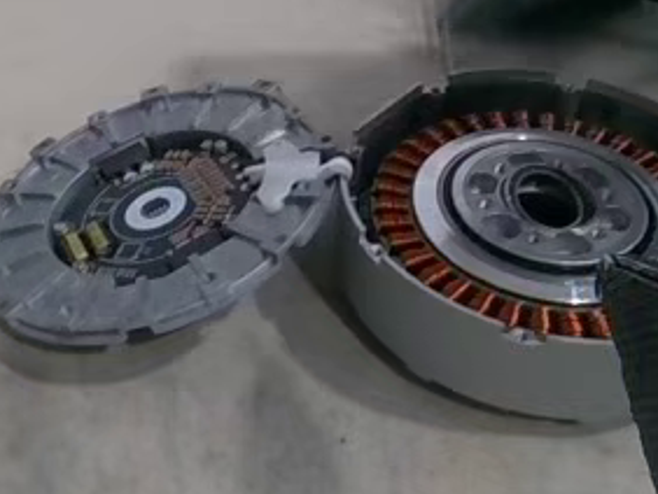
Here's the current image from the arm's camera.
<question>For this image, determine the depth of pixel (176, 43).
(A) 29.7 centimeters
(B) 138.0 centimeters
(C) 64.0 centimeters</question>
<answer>A</answer>
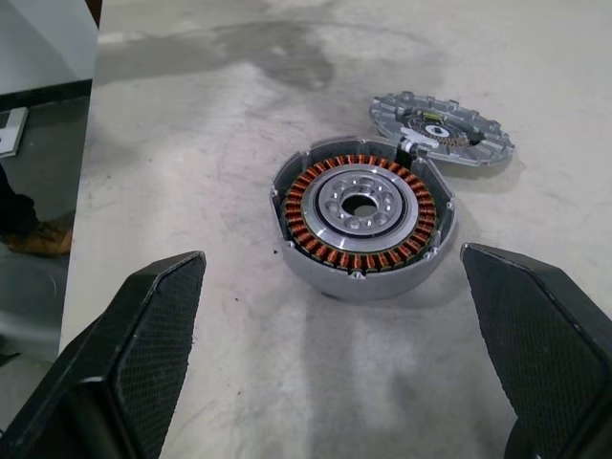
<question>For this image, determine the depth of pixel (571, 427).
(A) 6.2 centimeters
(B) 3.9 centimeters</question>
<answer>A</answer>
